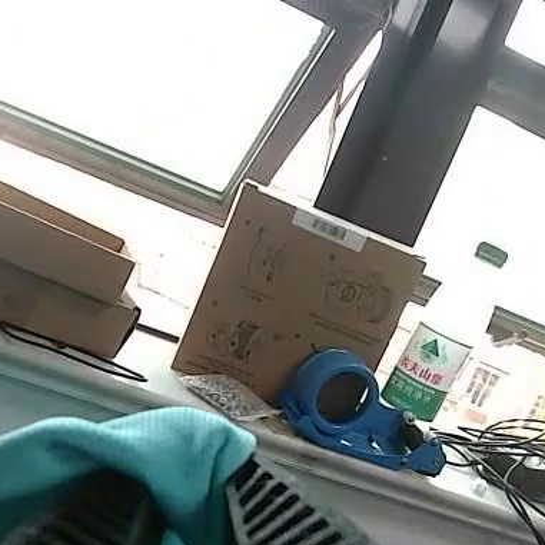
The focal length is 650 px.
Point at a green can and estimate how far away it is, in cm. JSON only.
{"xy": [429, 372], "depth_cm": 73.7}
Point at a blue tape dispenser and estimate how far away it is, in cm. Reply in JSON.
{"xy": [351, 408], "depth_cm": 66.9}
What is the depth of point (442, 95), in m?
0.74
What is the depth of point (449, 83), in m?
0.73
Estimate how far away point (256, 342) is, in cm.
65.4
